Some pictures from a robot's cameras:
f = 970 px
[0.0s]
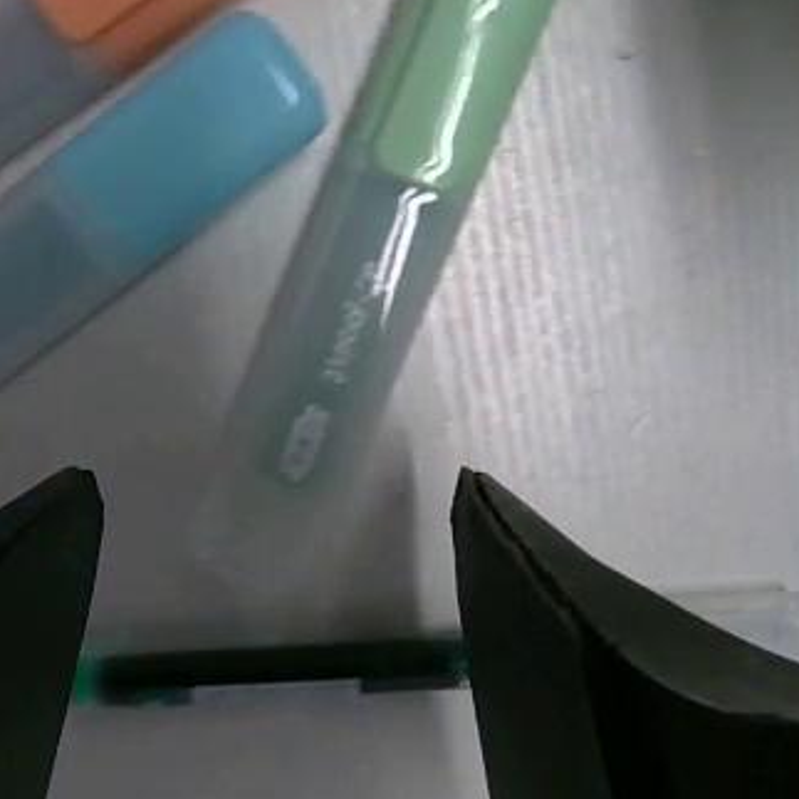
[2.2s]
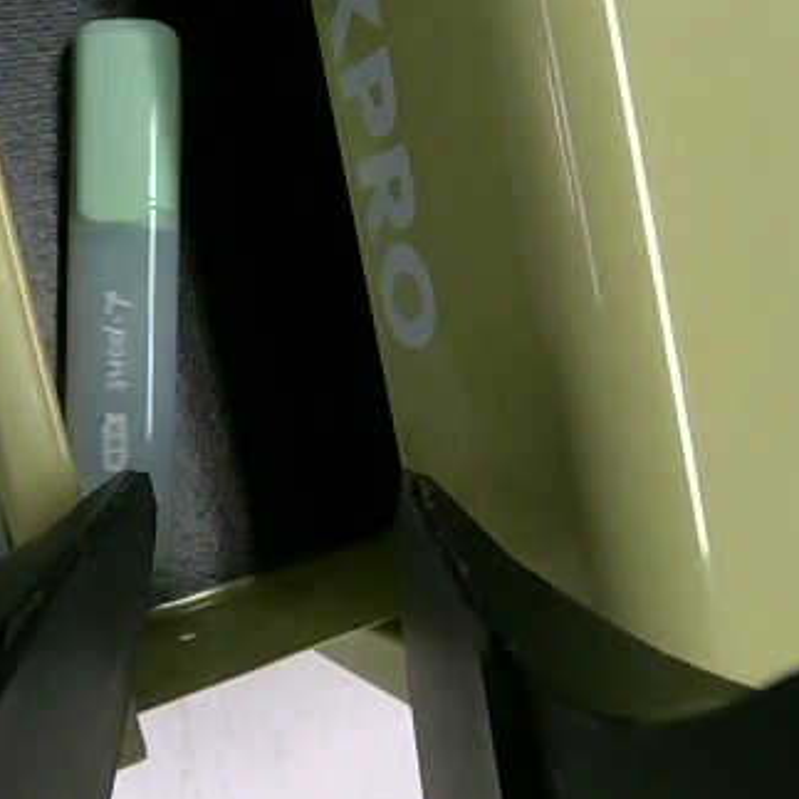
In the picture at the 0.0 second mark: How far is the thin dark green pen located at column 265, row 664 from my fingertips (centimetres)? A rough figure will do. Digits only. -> 5
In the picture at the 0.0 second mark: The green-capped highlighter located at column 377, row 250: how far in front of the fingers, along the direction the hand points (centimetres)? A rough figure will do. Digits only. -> 4
